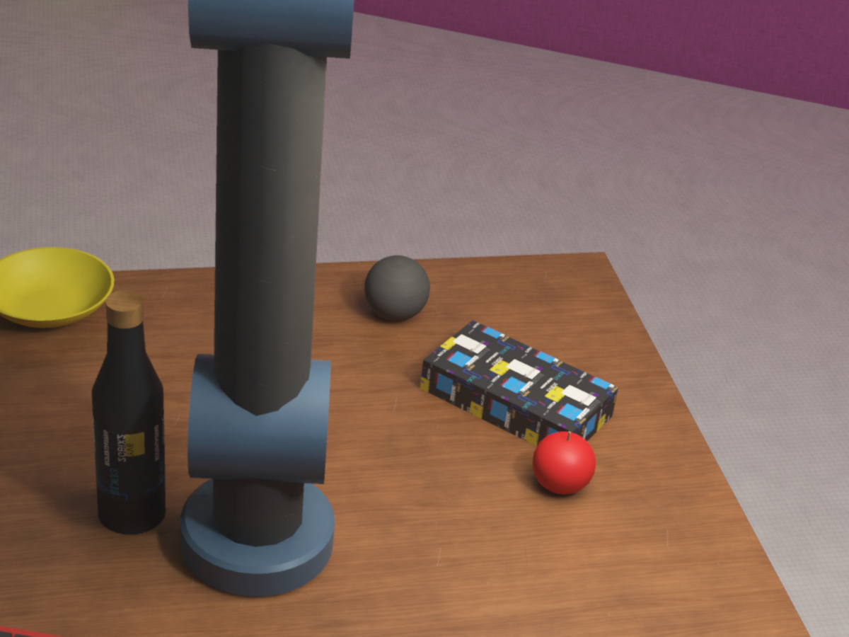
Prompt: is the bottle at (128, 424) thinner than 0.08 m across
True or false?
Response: True

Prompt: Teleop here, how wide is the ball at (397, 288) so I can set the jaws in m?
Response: 0.07 m

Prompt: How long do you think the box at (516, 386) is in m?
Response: 0.18 m

